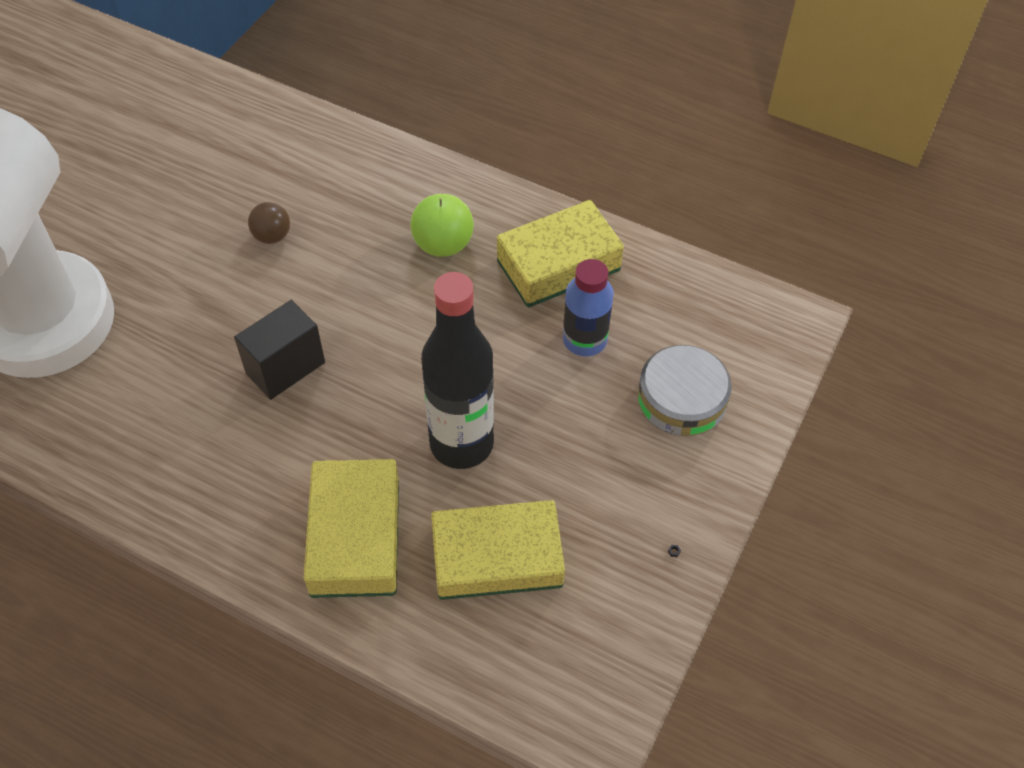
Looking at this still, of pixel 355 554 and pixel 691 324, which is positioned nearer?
pixel 355 554

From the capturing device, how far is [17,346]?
1.110 m

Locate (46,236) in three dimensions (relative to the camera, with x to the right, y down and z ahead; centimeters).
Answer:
(-42.2, -13.4, 107.1)

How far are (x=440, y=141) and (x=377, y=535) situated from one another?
4.945ft

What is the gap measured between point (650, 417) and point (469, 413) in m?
0.191

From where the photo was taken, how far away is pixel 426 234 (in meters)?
1.179

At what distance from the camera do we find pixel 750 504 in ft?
3.493

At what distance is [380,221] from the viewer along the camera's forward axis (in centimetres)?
124.5

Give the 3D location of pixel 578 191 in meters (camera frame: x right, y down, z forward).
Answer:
(0.130, -0.376, 2.306)

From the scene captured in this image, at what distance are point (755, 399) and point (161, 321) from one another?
58.7 centimetres

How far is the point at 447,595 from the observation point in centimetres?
100.4

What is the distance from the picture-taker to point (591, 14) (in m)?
2.594

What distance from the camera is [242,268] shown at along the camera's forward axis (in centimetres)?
120.9

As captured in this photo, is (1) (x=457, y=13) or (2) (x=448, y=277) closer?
(2) (x=448, y=277)

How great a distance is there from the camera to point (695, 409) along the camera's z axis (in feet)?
3.538

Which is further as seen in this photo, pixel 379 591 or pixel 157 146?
pixel 157 146

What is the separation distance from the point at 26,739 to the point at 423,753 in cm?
57.6
